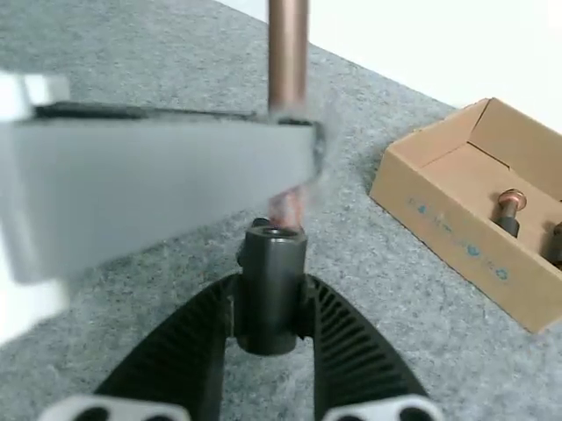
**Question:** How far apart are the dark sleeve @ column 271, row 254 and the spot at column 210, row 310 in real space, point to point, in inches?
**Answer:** approximately 0.9 inches

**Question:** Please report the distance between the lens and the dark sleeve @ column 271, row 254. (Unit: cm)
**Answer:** approximately 10.9 centimetres

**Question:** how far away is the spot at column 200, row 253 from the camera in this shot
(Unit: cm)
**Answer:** approximately 26.8 centimetres

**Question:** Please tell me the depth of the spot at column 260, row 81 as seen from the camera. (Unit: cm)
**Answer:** approximately 43.3 centimetres

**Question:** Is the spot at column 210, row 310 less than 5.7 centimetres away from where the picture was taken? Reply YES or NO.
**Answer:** NO

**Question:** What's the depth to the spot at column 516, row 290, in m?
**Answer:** approximately 0.254 metres

